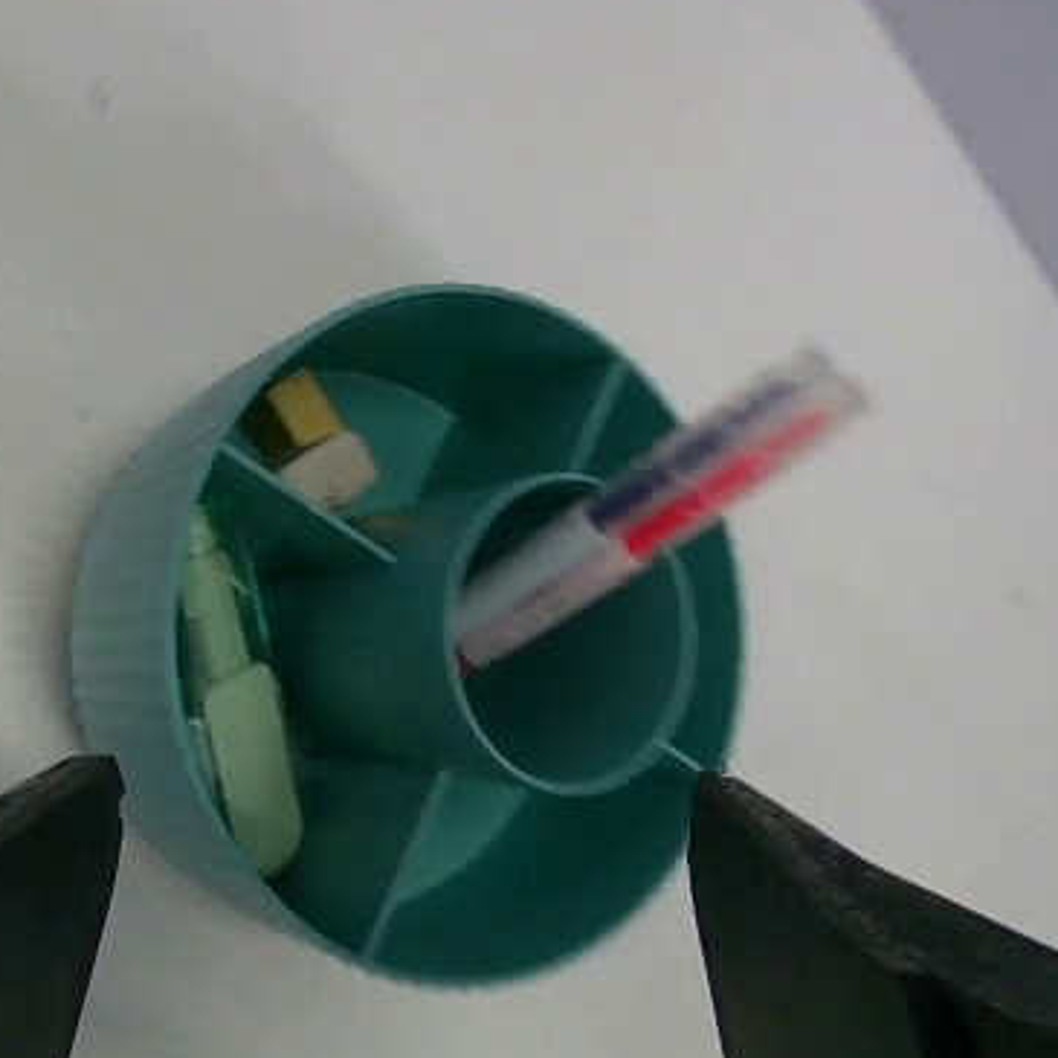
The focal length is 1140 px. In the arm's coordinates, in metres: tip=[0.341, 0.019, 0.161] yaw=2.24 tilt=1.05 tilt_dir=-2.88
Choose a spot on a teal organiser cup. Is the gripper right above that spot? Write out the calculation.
Teal organiser cup: pixel (491, 813)
Going straight down, the gripper lands at: (190, 767)
Offset right in the picture ~ 0.115 m
Offset up in the picture ~ -0.019 m
Picture right, in the arm's axes = (cos(yaw), sin(yaw)) = (cos(2.24), sin(2.24)) = (-0.620, 0.784)
Picture up, in the arm's axes = (-sin(yaw), cos(yaw)) = (-0.784, -0.620)
Move = offset right * picture right + offset up * picture up = 0.115 * (-0.620, 0.784) + (-0.019) * (-0.784, -0.620) = (-0.056, 0.102) m
Goal = tip + move = (0.341, 0.019) + (-0.056, 0.102) = (0.285, 0.121) m
Length of the move = sqrt((-0.056)**2 + 0.102**2) = 0.116 m
Lined up (within 0.02 m)? 0.116 >= 0.02, so no
